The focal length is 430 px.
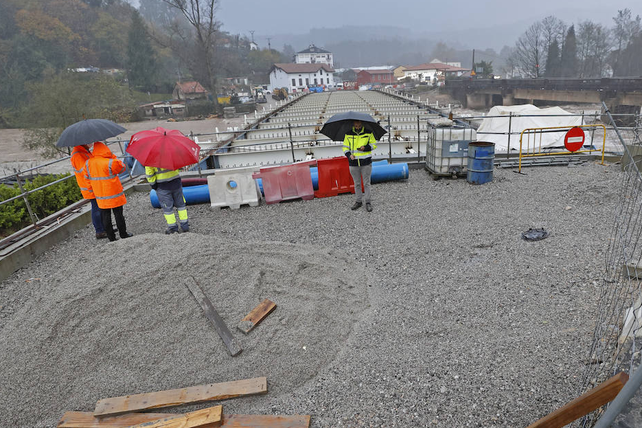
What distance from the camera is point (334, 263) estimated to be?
23.2 ft

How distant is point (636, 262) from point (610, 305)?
1212 mm

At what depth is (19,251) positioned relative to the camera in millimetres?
8034

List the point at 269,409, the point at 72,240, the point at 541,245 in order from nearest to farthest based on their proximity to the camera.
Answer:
1. the point at 269,409
2. the point at 541,245
3. the point at 72,240

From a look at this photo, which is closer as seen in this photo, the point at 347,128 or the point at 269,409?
the point at 269,409

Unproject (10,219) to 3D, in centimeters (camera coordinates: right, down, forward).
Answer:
(-635, 15, 989)

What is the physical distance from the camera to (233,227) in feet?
31.3

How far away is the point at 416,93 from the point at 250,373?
78.1m

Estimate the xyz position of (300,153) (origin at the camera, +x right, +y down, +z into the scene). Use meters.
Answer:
(-0.60, -2.04, 14.92)

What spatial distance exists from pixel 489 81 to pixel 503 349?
59.1 metres

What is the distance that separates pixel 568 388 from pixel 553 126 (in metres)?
21.4

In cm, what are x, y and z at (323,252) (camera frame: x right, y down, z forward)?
(8, 69, 758)

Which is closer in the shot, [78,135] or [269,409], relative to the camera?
[269,409]

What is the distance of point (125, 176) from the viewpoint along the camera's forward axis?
1452cm

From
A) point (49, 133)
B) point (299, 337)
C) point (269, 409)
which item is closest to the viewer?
point (269, 409)

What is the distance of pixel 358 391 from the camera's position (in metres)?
4.16

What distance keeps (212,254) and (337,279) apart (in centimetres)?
186

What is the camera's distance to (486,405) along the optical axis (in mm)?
3654

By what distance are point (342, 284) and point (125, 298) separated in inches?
109

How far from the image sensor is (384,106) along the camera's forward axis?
27.6 metres

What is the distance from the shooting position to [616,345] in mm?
3673

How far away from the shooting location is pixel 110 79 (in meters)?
61.4

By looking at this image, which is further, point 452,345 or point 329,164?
point 329,164
